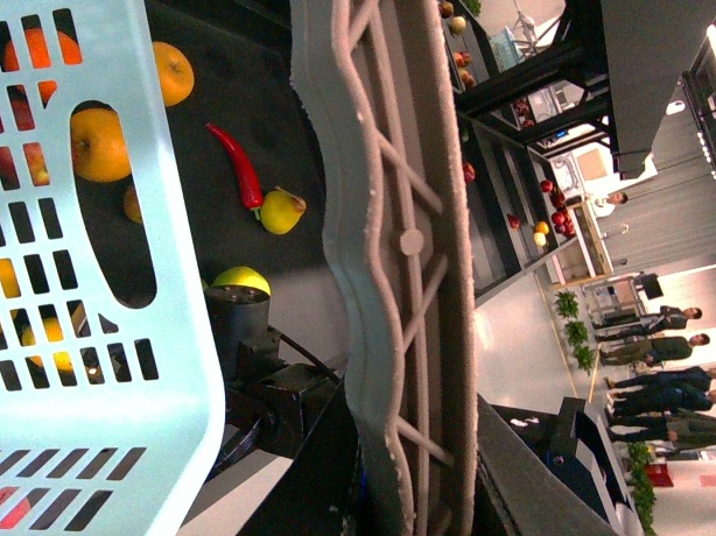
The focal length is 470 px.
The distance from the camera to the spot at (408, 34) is 0.066 m.
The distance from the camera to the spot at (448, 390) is 0.068 m.
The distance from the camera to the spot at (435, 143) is 0.067 m.
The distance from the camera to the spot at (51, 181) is 0.221 m.
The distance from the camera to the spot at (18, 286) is 0.234 m.
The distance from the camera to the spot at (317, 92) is 0.066 m.
